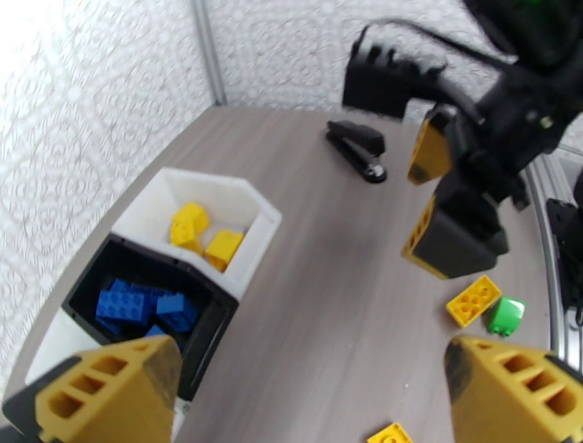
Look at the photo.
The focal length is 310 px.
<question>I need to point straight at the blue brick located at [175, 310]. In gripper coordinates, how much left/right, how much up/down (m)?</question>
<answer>The sideways and vertical offset from the gripper's axis to the blue brick located at [175, 310] is 0.131 m left and 0.128 m down.</answer>
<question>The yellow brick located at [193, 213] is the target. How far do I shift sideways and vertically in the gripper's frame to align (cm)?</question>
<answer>Aligning the claw with the yellow brick located at [193, 213] in the end effector's frame takes 14.9 cm left and 9.5 cm down.</answer>
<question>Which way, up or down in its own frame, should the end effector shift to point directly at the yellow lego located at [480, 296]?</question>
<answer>In the gripper frame, the vertical direction toward the yellow lego located at [480, 296] is down.</answer>
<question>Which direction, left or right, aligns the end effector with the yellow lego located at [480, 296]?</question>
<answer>Pretty sure it's right.</answer>
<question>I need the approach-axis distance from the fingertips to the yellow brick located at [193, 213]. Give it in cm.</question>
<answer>Around 28.4 cm forward.</answer>
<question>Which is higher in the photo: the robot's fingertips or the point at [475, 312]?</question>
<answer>In the photo, the point at [475, 312] appears higher than the robot's fingertips.</answer>
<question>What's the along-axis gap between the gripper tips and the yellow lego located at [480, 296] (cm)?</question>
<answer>The yellow lego located at [480, 296] is 14.4 cm ahead.</answer>
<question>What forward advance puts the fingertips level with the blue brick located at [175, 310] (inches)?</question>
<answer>5.5 in along the approach axis.</answer>
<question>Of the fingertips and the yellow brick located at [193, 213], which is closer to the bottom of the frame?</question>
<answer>The fingertips are nearer the bottom of the frame than the yellow brick located at [193, 213].</answer>
